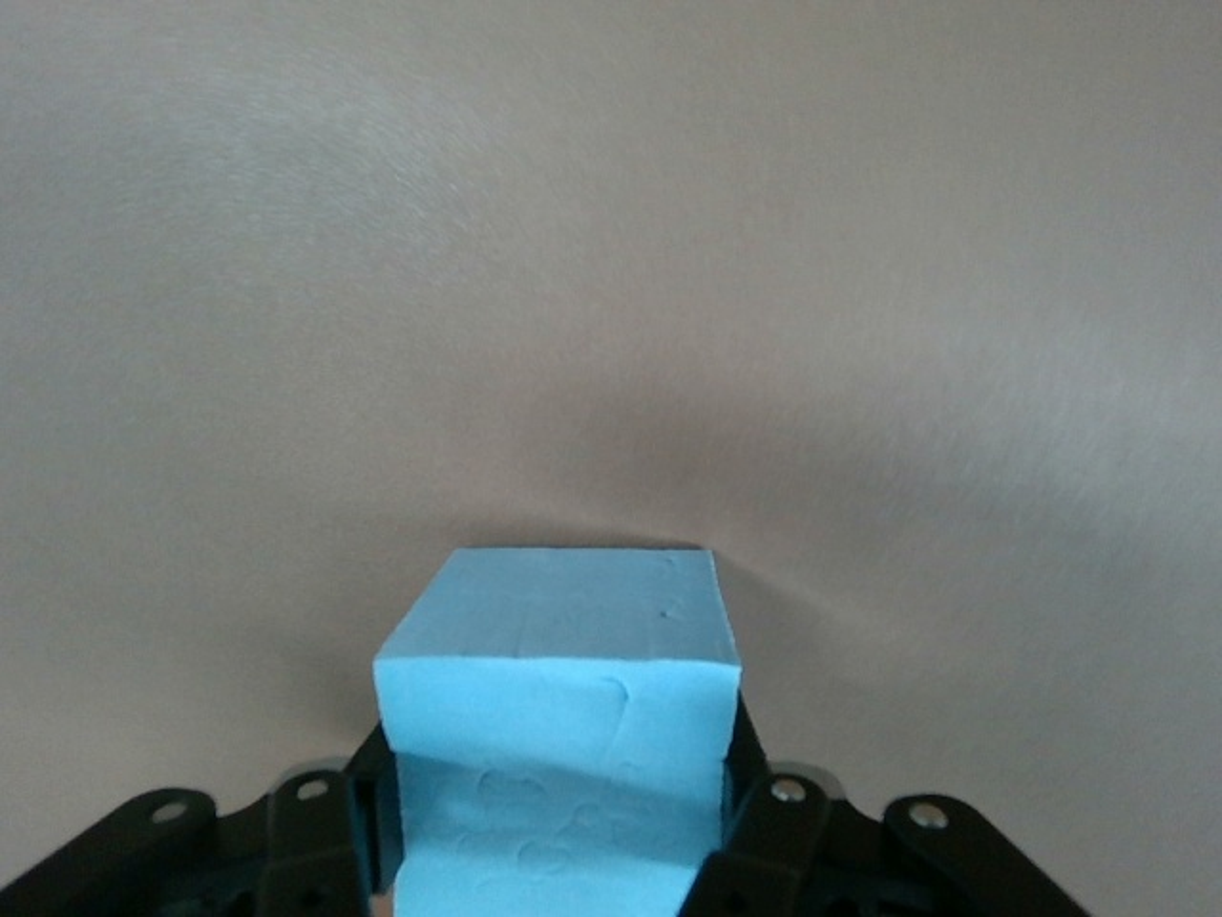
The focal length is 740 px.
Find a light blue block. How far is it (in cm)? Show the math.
Position in the image: (558, 682)
Edges: (386, 732), (730, 732)
Apparent size = 730 - 386 = 344 px
Physical size ≈ 5.8 cm
Distance = focal length · physical size / apparent size = 740 · 5.8 / 344 = 12.5 cm
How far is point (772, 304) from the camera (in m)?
0.169
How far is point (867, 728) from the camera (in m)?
0.188
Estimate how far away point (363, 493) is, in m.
0.181
